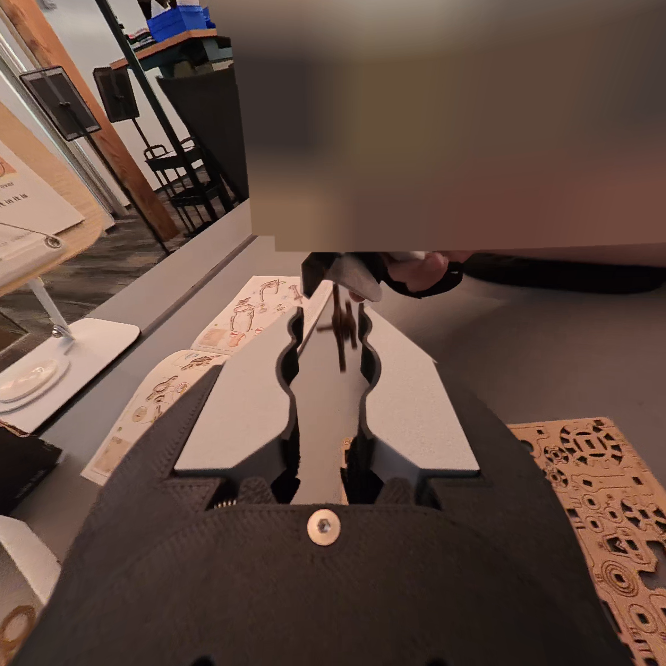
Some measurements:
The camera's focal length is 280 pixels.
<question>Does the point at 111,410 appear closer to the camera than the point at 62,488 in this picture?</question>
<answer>No</answer>
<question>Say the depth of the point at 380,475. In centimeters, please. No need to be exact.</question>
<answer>7</answer>
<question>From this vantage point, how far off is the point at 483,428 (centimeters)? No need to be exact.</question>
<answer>7</answer>
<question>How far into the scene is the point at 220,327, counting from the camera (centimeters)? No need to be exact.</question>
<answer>35</answer>
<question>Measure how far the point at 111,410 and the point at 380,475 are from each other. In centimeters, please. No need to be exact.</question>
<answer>33</answer>
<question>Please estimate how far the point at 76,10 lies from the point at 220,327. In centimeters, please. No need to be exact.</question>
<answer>576</answer>
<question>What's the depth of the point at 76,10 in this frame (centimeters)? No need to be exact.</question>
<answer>339</answer>
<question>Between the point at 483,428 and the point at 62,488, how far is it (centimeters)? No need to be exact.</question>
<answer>33</answer>
